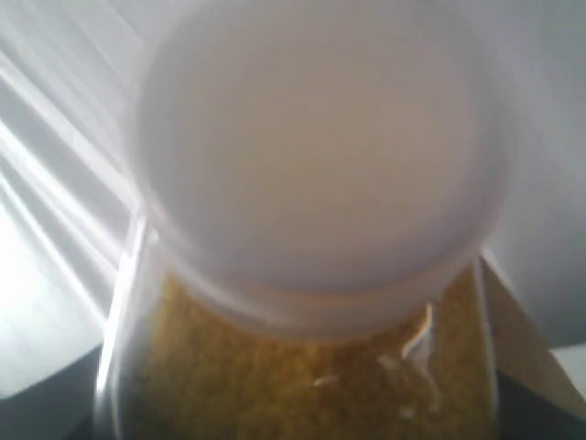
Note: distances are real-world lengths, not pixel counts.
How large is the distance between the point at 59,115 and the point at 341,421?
91.1 centimetres

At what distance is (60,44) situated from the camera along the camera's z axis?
0.759 meters

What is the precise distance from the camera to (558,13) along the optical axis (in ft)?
1.477

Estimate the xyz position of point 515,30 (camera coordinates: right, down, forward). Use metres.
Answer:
(0.228, -0.173, 0.465)

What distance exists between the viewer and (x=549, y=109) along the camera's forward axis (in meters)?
0.489

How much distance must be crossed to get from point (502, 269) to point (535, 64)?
27.1cm

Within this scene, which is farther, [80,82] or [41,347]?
[41,347]

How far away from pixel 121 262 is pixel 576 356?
0.843m

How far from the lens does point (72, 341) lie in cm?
124.7

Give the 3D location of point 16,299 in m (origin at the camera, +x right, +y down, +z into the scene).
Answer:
(-0.761, 0.273, 1.257)

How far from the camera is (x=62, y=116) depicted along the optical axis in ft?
2.754

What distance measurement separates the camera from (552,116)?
0.492 m

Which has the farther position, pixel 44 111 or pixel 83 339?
pixel 83 339

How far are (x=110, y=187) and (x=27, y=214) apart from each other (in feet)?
0.959

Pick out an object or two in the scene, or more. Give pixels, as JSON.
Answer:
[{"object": "yellow bottle", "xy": [311, 375]}]

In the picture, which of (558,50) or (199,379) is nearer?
(199,379)

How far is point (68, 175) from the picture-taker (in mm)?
915

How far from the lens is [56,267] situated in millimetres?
1097
